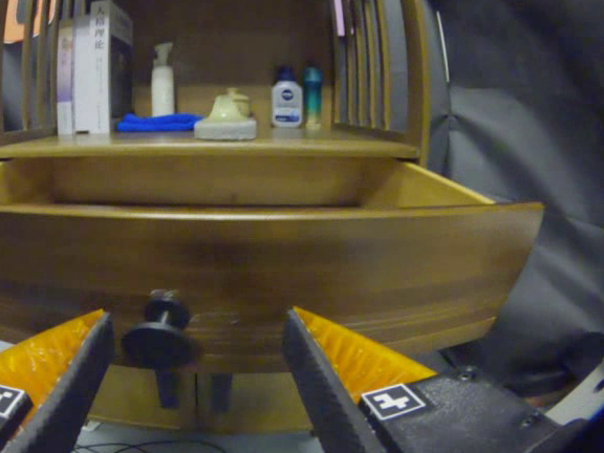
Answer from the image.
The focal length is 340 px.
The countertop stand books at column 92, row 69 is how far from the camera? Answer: Approximately 40.6 cm.
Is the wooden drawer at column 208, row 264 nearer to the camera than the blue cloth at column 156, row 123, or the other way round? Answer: The wooden drawer.
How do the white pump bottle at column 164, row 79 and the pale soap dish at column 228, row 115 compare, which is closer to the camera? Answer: The pale soap dish.
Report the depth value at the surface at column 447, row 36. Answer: Approximately 87.2 cm.
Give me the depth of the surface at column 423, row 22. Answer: Approximately 31.8 cm.
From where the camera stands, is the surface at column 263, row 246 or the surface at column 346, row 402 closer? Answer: The surface at column 346, row 402.
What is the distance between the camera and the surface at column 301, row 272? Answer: Approximately 15.9 cm.
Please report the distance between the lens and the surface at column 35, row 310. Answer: Approximately 14.0 cm.
